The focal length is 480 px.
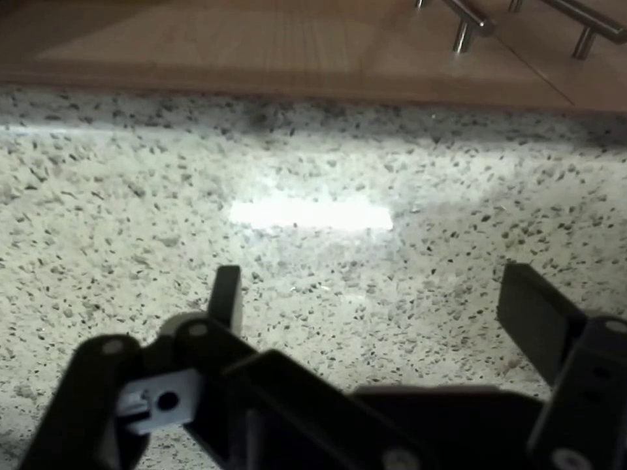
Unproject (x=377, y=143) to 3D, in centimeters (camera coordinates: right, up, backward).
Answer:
(2.4, 3.4, -18.0)

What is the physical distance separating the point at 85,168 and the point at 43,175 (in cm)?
1.7

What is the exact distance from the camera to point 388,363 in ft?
0.846

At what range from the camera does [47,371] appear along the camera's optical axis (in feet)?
0.810

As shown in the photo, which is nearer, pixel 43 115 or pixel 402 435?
pixel 402 435

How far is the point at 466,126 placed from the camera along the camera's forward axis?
0.184m

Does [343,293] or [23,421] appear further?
[23,421]

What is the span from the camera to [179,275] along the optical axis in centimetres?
21.2

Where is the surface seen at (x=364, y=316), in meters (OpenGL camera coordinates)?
(0.025, -0.040, -0.235)

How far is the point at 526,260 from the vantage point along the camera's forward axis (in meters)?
0.218

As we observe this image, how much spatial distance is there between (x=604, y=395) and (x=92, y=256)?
0.615ft

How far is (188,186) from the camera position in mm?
185

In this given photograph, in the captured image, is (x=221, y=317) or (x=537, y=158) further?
(x=537, y=158)

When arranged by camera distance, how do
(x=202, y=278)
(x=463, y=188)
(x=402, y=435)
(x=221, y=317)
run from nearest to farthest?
(x=402, y=435) → (x=221, y=317) → (x=463, y=188) → (x=202, y=278)

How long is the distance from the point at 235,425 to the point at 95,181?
0.125 m

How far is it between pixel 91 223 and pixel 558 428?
6.97 inches

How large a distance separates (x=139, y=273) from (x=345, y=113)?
0.114 meters

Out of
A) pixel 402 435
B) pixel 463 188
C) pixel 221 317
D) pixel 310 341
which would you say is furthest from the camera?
pixel 310 341

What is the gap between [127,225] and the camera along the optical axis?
194 millimetres

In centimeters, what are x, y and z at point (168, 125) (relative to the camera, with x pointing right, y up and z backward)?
(-5.3, 4.0, -17.1)

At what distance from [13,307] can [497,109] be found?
0.751ft

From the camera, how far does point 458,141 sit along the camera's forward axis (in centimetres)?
18.2

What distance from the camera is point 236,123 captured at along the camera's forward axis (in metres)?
0.174
